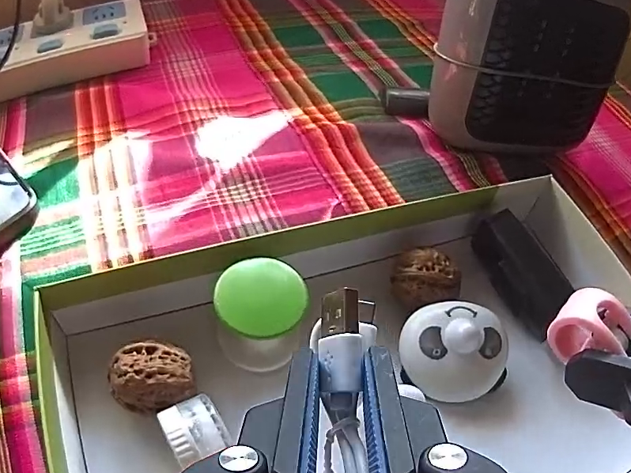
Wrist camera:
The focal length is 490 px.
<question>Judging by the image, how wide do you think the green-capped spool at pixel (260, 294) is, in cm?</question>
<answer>roughly 3.3 cm</answer>
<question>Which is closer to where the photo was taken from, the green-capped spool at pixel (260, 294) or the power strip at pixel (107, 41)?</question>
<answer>the green-capped spool</answer>
